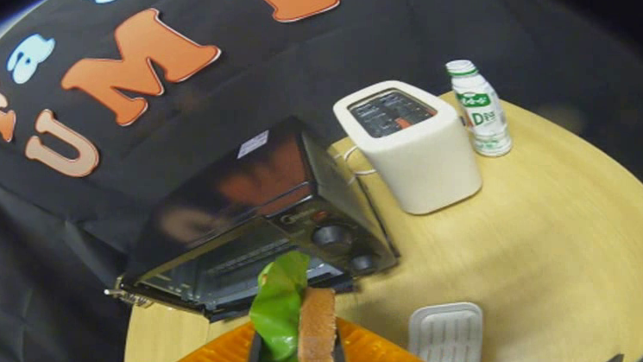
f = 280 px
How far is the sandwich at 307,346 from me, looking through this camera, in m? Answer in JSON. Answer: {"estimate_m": 0.094}
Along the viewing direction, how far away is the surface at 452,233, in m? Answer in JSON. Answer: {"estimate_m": 0.317}
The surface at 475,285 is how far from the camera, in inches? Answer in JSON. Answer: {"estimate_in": 10.2}
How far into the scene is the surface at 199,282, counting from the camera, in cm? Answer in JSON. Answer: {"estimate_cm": 43.8}
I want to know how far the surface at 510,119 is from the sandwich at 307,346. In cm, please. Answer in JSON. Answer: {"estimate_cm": 46.5}
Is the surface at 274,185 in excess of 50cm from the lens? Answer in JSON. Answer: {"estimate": false}
